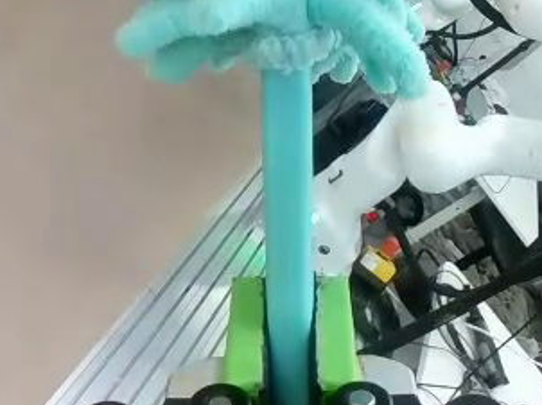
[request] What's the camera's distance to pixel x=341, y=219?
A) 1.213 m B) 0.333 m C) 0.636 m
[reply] A)
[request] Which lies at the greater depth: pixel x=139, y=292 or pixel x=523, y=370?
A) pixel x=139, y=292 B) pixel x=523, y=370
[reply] B)
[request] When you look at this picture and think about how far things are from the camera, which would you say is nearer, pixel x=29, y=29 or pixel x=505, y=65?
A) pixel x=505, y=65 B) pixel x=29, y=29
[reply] B)
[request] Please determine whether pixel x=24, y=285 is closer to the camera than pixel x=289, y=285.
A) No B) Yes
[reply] A)
